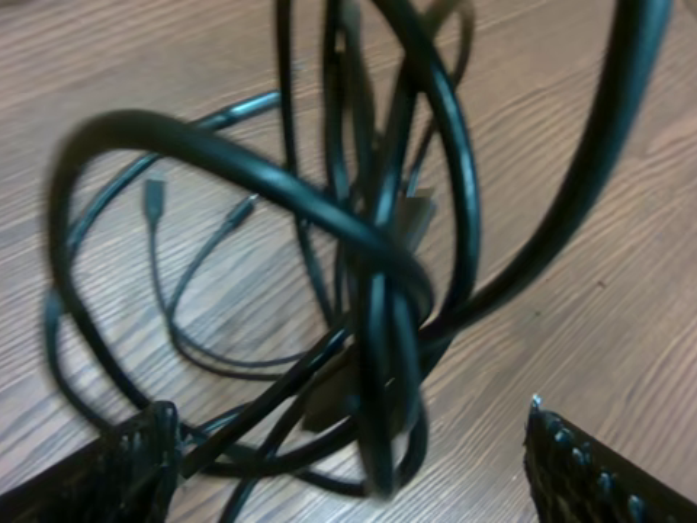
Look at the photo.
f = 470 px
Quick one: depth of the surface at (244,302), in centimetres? 34.6 centimetres
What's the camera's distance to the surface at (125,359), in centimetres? 31.3 centimetres
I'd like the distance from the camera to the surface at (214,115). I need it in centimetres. 38.2 centimetres
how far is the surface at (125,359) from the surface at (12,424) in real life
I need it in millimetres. 70 millimetres
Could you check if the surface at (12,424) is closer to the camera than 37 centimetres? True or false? true
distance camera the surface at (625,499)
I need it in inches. 2.4 inches
